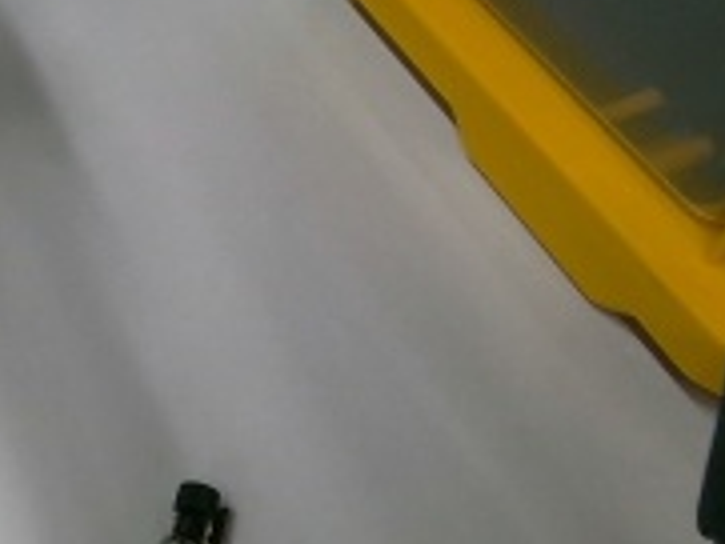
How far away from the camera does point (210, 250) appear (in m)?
0.200

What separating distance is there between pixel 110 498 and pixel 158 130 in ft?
0.323

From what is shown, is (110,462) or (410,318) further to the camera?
(410,318)

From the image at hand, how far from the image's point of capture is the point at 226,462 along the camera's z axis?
0.171m

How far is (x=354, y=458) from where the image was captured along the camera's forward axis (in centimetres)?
17.5

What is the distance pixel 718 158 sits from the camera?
17.3 centimetres

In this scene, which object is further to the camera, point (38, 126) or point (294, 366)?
point (38, 126)

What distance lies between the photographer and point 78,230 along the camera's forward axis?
20.0 cm

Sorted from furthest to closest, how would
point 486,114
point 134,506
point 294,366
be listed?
point 486,114 > point 294,366 > point 134,506

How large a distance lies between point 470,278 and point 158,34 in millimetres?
112

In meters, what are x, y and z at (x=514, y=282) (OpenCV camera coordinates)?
(0.032, 0.002, 0.203)

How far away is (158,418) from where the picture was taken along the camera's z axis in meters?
0.175

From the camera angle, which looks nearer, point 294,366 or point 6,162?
point 294,366

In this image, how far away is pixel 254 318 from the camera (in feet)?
0.626

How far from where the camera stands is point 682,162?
18.1 centimetres

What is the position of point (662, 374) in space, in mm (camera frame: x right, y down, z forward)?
(60, 21, 193)

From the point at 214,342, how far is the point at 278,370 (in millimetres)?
15

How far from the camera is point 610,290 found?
0.192 meters

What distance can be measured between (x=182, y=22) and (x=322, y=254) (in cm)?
8.9

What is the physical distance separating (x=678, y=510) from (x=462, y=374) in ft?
0.152

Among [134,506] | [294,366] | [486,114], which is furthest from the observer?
[486,114]

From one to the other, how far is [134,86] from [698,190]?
0.449ft

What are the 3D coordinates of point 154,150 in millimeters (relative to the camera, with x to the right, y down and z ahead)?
(-53, -31, 216)
